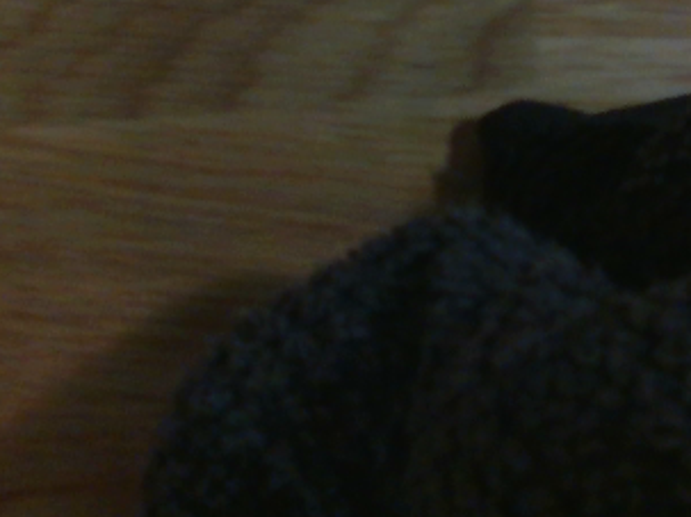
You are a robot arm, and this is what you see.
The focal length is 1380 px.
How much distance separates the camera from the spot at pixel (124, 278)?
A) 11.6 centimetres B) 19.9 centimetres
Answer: B
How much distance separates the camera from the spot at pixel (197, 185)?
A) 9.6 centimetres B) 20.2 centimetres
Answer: B
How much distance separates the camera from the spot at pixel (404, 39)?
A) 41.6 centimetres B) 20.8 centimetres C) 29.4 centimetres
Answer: B
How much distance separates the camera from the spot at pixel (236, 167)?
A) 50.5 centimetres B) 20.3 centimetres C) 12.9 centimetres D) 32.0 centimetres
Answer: B
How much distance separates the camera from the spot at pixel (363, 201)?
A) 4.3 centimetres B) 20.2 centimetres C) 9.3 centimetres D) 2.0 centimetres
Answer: B
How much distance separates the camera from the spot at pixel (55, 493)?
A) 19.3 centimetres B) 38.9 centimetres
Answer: A
